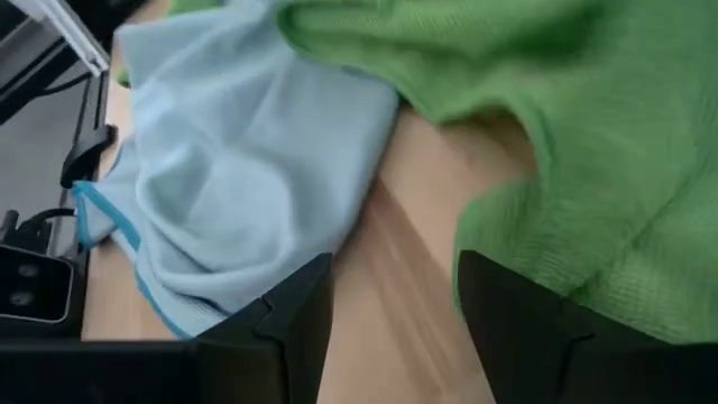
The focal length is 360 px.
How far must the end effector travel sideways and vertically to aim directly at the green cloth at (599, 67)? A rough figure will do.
7 centimetres right; 6 centimetres up
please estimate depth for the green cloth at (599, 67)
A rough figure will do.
Approximately 12 centimetres
